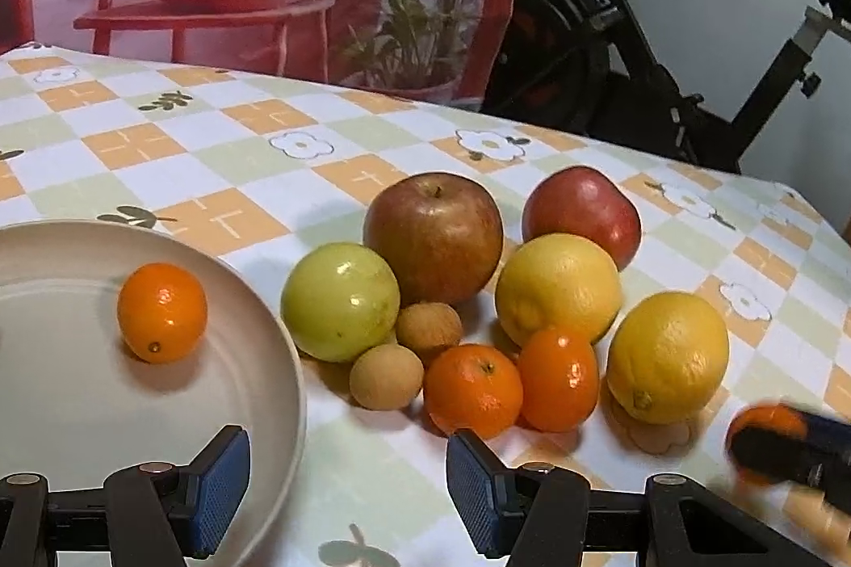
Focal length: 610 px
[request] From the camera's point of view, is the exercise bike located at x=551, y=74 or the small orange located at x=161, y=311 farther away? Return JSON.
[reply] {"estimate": "exercise bike"}
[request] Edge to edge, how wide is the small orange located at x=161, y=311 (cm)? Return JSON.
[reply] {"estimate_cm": 3.4}
